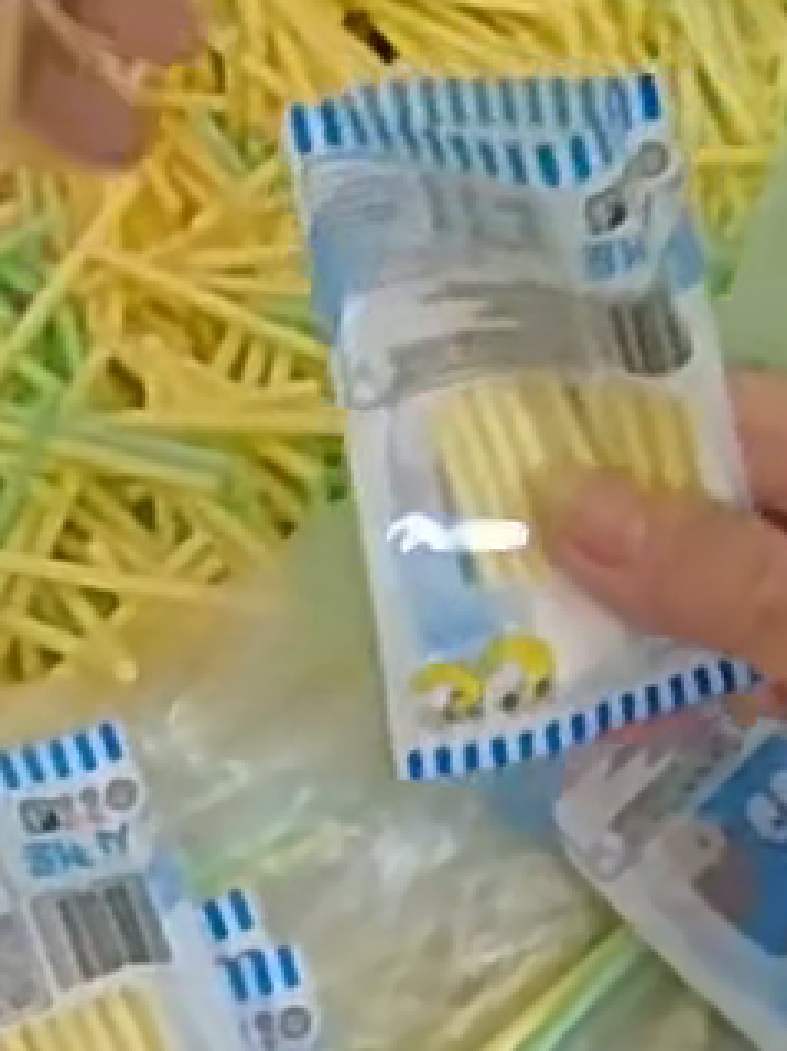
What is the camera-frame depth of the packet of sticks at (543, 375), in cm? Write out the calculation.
Edge pixels: (463, 77), (583, 748)
Actual span across the line of sight ≈ 9.7 cm
Span in the image = sqrt((583 - 463)^2 + (748 - 77)^2) = 682 px
Focal length ≈ 2330 px
Distance = focal length * actual span / span in the image = 2330 * 9.7 / 682 = 33.1 cm
